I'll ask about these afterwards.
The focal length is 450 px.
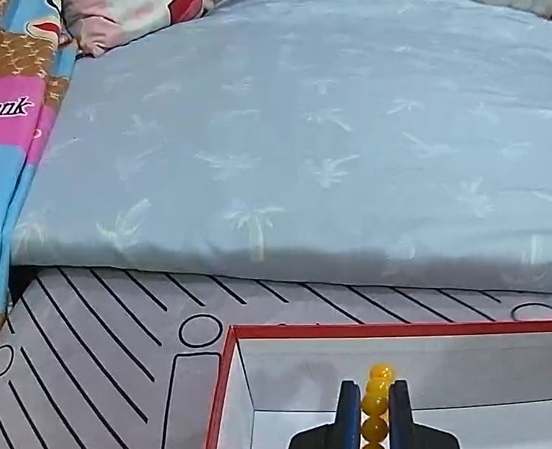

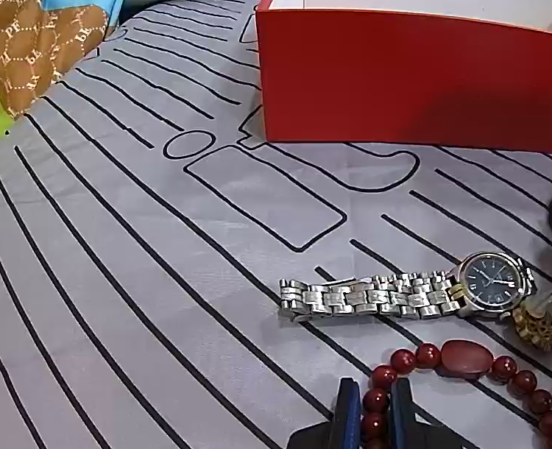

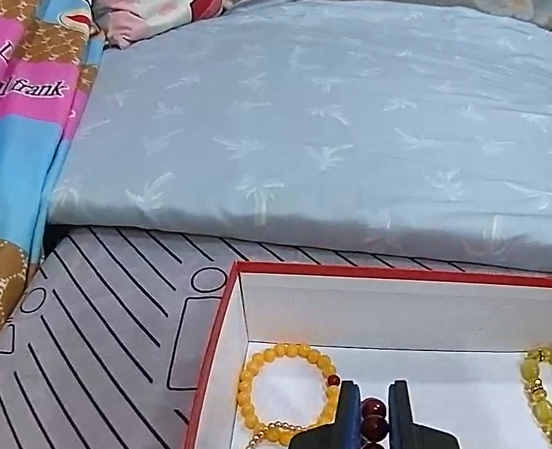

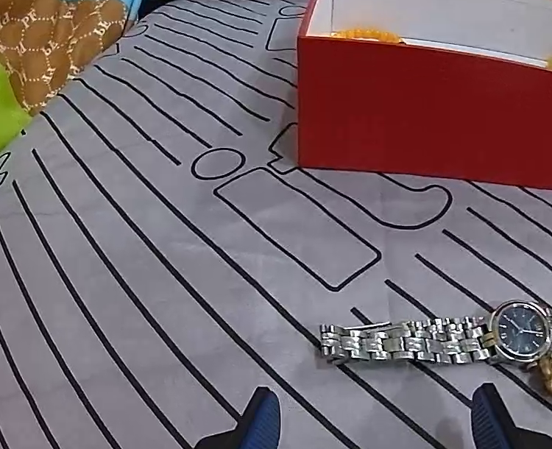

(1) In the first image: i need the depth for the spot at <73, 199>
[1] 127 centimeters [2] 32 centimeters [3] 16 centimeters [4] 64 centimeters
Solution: 2
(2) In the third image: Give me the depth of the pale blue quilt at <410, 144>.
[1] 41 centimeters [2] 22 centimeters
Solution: 1
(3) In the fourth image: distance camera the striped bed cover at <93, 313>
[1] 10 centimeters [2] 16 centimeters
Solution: 2
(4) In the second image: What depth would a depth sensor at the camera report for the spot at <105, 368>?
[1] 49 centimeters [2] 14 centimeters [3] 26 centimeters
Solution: 2
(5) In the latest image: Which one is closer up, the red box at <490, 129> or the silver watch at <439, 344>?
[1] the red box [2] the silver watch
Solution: 2
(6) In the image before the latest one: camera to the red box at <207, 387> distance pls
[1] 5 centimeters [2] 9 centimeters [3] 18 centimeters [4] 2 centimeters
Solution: 3
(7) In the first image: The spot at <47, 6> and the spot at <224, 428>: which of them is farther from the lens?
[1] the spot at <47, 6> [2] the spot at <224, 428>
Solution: 1
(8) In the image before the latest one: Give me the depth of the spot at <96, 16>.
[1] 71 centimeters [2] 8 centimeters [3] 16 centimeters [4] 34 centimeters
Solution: 1
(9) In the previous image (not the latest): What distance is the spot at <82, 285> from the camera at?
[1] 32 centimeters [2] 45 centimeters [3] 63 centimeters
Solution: 1
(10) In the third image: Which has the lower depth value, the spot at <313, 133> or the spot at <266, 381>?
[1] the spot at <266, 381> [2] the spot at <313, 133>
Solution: 1
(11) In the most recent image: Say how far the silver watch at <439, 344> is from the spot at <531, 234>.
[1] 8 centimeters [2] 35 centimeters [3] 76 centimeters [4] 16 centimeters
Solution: 1
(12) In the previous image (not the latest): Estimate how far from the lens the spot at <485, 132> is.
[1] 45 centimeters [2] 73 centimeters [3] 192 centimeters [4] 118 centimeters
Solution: 1
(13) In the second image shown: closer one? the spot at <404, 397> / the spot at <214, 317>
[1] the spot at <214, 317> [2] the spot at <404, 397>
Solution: 2
